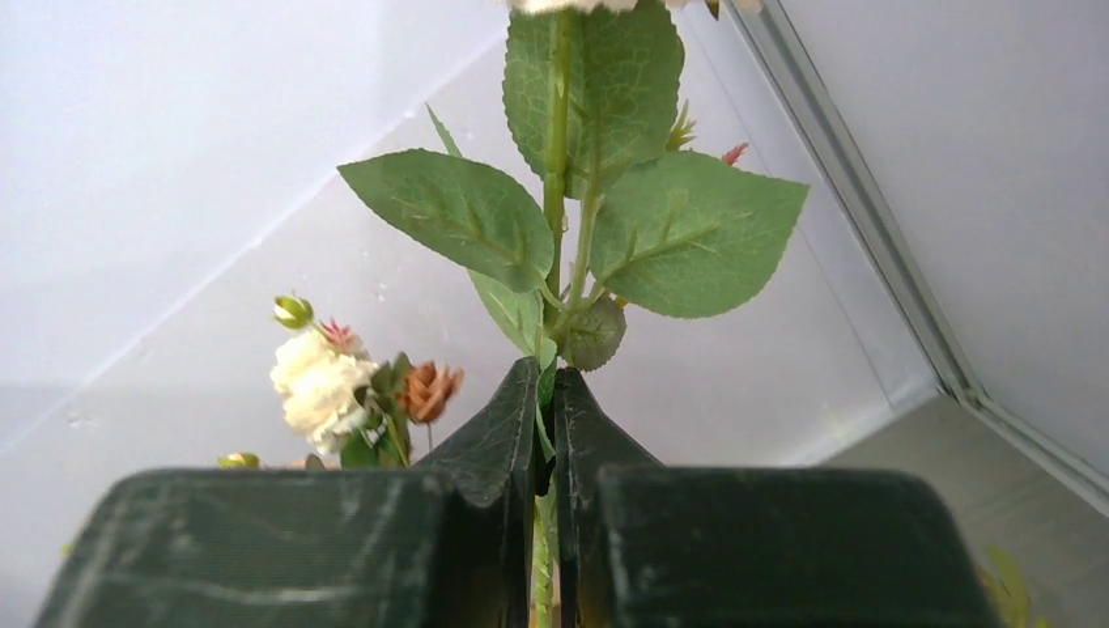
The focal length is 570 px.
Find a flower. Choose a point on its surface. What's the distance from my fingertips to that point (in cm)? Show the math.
Where the fingertips would meet: at (546, 379), depth ≈ 14.9 cm
Flower: at (433, 385), depth ≈ 38.8 cm
Ahead = object depth - fingertip depth = 38.8 - 14.9 = 23.9 cm
Right of the fingertips ≈ -8.2 cm
Down from the fingertips ≈ 3.1 cm
Distance = sqrt(ahead^2 + right^2 + down^2) = sqrt(23.9^2 + (-8.2)^2 + 3.1^2) = 25.5 cm
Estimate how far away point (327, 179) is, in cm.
56.7
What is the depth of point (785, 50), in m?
0.51
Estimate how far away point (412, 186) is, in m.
0.11
